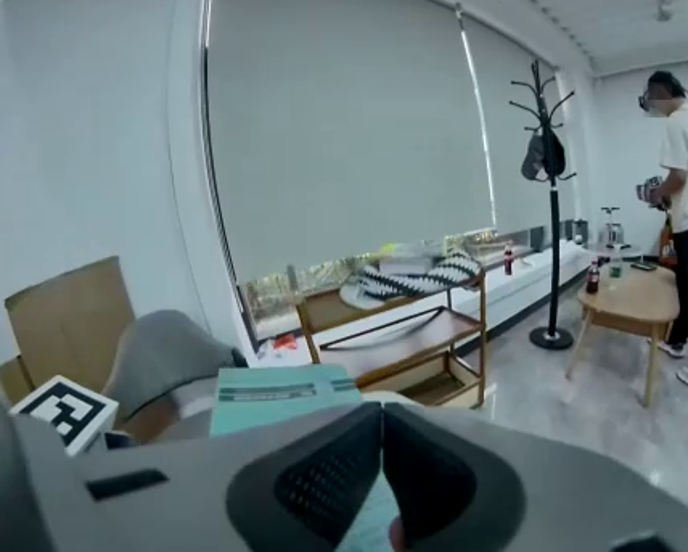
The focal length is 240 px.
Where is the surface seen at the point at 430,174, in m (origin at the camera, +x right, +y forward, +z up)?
(0.509, 1.368, 0.625)

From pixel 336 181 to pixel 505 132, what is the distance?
152.1 cm

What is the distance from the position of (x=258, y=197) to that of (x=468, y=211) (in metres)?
1.314

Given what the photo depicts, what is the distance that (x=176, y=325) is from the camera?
79.4cm

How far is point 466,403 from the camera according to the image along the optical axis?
0.936 meters

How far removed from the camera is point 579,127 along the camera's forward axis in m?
1.879

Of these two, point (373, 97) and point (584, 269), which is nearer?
point (373, 97)

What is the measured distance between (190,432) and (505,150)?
249.3 cm

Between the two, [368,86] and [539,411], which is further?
[368,86]

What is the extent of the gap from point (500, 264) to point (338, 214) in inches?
59.29

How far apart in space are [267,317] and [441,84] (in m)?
1.816

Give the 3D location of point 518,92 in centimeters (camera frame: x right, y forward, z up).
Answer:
(149.2, 156.6, 169.1)

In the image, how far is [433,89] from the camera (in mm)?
1293

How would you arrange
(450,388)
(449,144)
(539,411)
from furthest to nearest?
(449,144) → (450,388) → (539,411)

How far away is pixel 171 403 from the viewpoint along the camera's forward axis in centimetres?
83.3

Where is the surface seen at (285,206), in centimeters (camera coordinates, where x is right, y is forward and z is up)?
(-27.8, 113.0, 32.3)

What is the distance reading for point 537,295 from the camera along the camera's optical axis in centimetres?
166.1

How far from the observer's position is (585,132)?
1848mm

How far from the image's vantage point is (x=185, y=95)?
0.743 m

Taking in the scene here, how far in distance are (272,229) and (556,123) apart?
314.6 centimetres

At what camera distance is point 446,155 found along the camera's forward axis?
1.391 meters

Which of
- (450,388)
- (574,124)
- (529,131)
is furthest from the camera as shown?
(574,124)

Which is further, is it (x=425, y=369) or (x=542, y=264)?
(x=542, y=264)
